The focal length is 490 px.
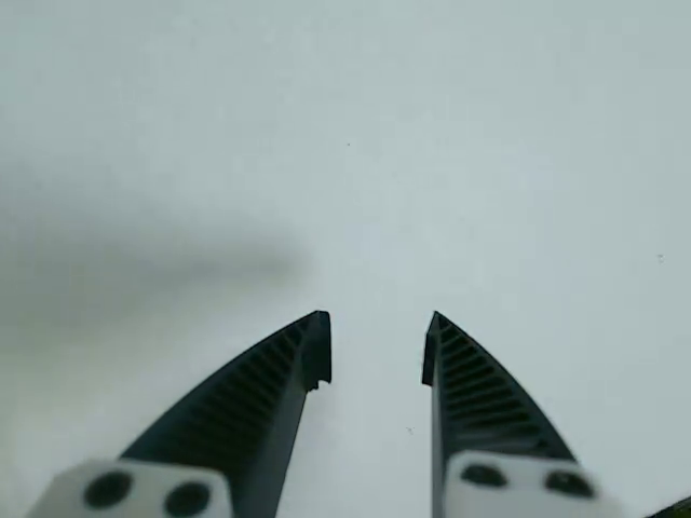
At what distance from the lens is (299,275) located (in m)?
0.158

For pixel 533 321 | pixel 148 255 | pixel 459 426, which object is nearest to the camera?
pixel 459 426

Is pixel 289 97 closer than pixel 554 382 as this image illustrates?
Yes

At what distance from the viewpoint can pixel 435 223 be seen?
169 mm

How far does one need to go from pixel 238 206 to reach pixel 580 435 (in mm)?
178

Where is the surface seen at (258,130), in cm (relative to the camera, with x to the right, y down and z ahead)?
(-2.4, -3.6, 14.4)

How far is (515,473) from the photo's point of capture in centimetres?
7.6

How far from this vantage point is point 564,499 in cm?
7.3

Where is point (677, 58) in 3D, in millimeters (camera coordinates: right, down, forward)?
(128, -73, 186)

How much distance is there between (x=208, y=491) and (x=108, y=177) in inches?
3.70

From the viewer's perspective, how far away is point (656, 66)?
0.183 m

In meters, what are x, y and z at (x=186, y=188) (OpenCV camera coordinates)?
(-0.044, -0.018, 0.141)

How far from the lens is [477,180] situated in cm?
17.0

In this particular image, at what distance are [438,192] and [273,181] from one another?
57 mm

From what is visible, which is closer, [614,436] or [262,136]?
[262,136]

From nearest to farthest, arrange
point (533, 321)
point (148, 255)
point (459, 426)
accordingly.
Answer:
point (459, 426) < point (148, 255) < point (533, 321)

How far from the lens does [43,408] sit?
144 mm

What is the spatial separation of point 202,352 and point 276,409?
0.213ft

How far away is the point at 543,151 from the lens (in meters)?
0.176

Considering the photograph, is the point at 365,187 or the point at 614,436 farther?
the point at 614,436

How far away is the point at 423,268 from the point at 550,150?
6.3 centimetres

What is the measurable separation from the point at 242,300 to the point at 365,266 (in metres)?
0.042

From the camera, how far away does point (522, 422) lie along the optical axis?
0.090 meters
